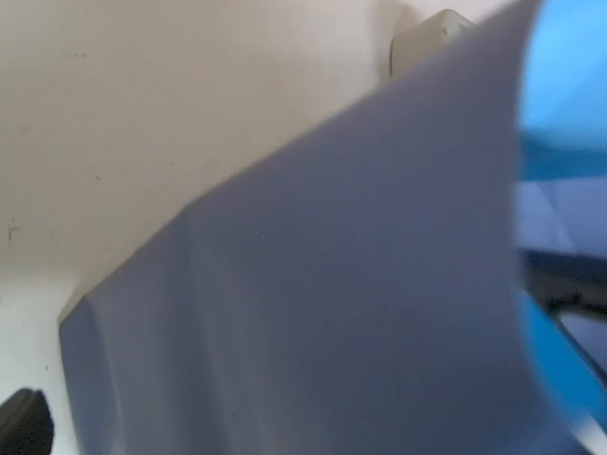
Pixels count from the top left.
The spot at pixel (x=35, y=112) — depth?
19.5cm

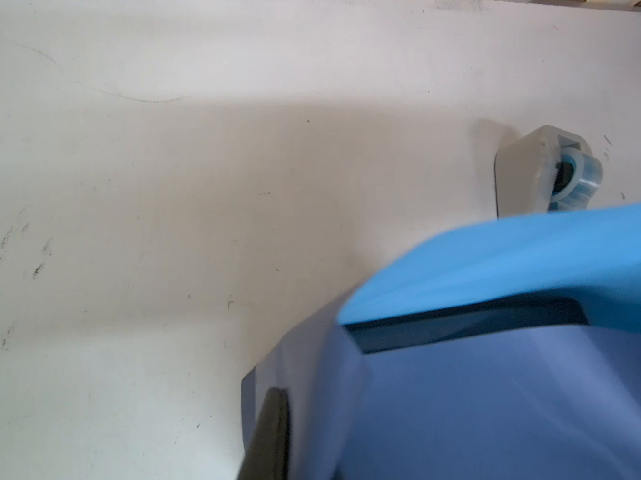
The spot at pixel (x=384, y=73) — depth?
33.1cm

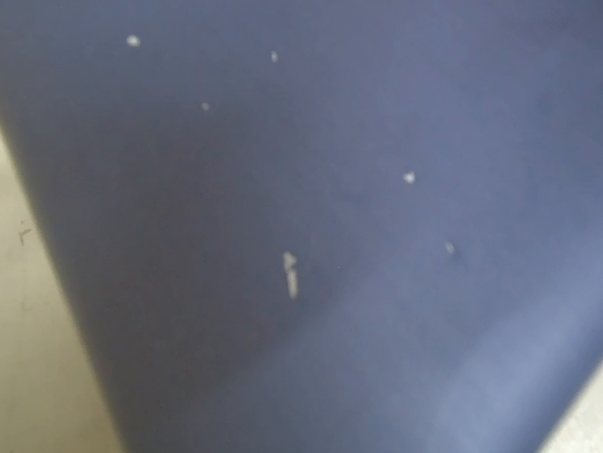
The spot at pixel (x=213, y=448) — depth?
8.5cm

